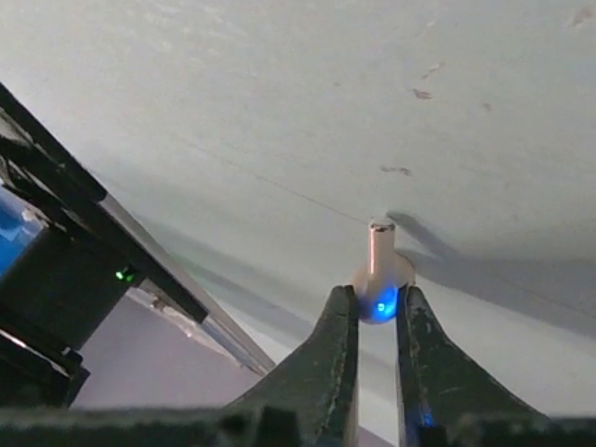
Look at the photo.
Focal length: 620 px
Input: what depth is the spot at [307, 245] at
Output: 19.4 cm
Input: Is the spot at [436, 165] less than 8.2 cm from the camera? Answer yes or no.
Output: no
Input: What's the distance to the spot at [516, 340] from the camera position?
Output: 15.4 cm
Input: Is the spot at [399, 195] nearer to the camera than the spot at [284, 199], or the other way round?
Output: the spot at [399, 195]
